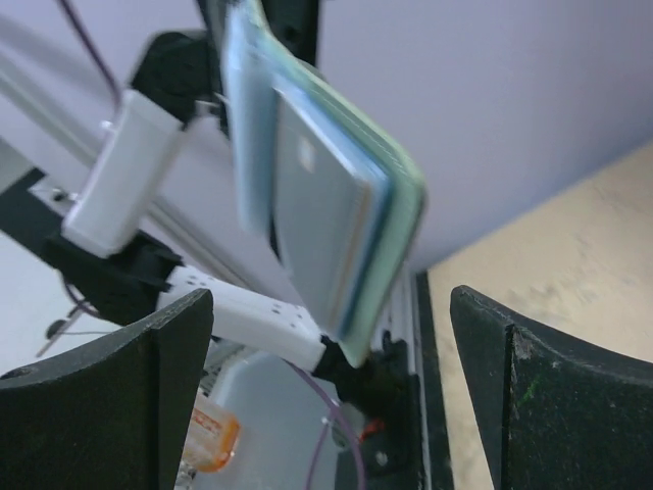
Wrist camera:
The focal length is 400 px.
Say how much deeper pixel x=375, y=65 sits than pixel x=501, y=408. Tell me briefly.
Around 48.1 centimetres, I think.
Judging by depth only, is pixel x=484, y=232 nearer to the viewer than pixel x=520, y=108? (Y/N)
N
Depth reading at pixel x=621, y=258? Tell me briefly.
Close to 46.3 centimetres.
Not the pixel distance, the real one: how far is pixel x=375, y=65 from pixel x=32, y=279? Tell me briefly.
Straight line: 256.8 centimetres.
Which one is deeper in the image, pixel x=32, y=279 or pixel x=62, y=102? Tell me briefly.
Farther: pixel x=32, y=279
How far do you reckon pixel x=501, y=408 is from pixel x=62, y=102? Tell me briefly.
Just about 82.9 centimetres.
